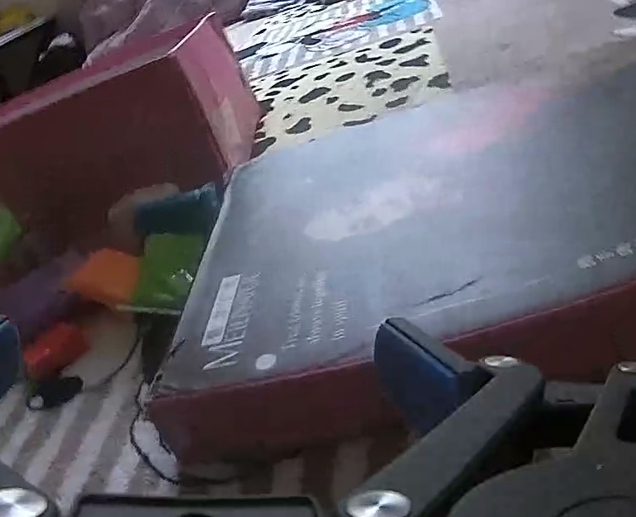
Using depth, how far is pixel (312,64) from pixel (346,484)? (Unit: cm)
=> That's roughly 55.3cm.
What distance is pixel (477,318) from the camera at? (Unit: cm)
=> Depth: 18.8cm.
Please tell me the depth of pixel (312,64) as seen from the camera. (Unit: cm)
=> 66.3cm, roughly.
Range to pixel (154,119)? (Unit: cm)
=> The camera is 35.7cm from pixel (154,119).
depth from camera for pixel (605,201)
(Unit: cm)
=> Depth: 21.0cm.
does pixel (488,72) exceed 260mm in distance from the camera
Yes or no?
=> Yes.
